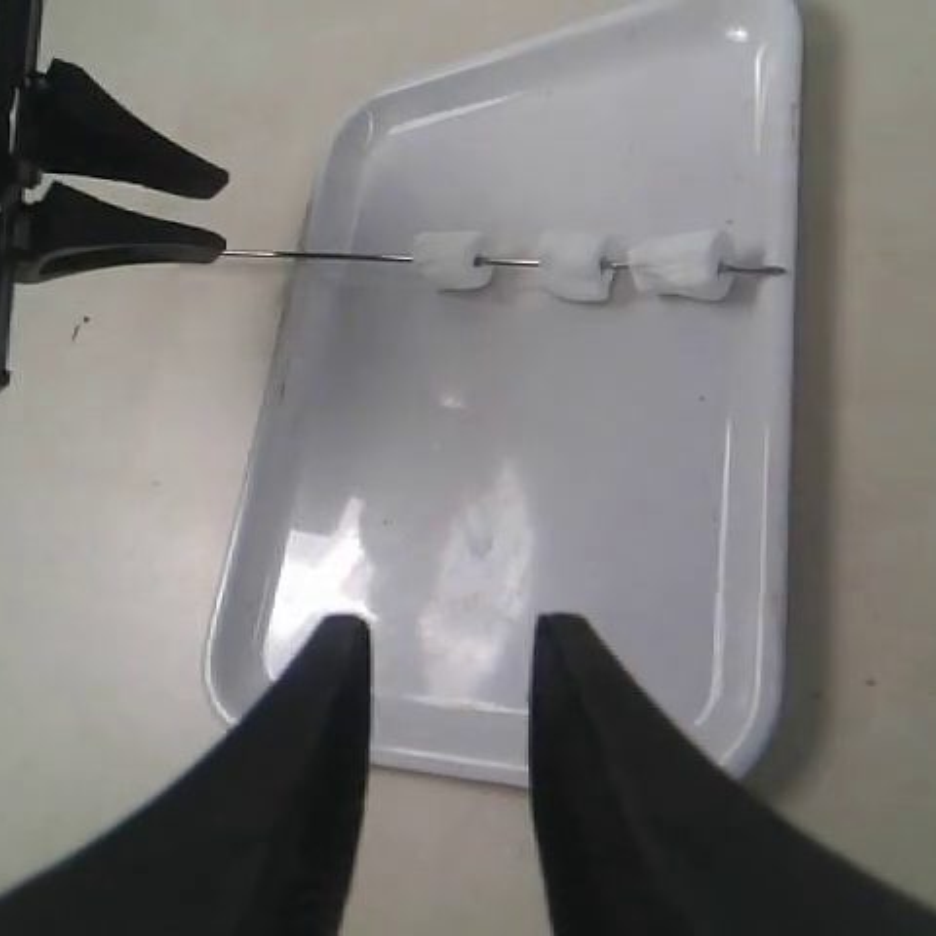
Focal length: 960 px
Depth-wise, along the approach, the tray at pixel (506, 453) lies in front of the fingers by 184 mm.
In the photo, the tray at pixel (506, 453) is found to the right of the gripper.
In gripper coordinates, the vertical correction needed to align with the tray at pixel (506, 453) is 43 mm down.
